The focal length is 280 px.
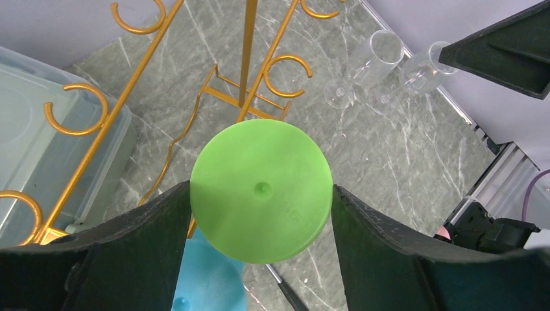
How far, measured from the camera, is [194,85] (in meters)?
0.534

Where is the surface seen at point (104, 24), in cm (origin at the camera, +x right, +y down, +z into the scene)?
(-29.8, -23.2, 48.5)

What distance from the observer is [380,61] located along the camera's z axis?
1.351 feet

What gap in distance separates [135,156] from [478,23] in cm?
69.9

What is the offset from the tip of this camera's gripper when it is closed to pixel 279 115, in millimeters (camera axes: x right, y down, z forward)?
(17, -101, 407)

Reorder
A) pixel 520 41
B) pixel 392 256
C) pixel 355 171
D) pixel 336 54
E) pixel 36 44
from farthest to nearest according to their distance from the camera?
pixel 336 54 → pixel 355 171 → pixel 36 44 → pixel 520 41 → pixel 392 256

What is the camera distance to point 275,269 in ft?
1.638

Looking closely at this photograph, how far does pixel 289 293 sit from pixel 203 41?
503 mm

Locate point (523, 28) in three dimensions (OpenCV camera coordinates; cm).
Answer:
(17.7, -9.2, 19.7)

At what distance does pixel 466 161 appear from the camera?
24.67 inches

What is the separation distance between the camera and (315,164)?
0.145 meters

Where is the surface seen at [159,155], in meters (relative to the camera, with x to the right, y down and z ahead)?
(-0.205, -0.003, 0.497)

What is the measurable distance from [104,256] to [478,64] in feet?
0.904

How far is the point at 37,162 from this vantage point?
27.6 cm

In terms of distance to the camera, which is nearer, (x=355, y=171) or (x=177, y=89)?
(x=177, y=89)

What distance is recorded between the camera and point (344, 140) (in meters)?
0.575

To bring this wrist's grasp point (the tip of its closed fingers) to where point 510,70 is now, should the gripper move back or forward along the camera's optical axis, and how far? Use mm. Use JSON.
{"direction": "forward", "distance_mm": 60}

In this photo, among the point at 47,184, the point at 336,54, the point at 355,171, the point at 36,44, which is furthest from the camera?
the point at 336,54

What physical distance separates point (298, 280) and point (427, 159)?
377mm

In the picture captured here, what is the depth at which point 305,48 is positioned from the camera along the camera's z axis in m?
0.598

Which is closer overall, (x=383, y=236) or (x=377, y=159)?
(x=383, y=236)

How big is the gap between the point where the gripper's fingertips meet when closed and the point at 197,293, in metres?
0.072

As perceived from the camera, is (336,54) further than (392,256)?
Yes

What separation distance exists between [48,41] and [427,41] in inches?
29.37

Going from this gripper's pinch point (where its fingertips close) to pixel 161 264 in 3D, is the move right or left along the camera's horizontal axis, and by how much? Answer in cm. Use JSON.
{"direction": "left", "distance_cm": 3.7}

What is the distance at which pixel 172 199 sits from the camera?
11.7 cm

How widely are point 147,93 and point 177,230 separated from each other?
461 mm
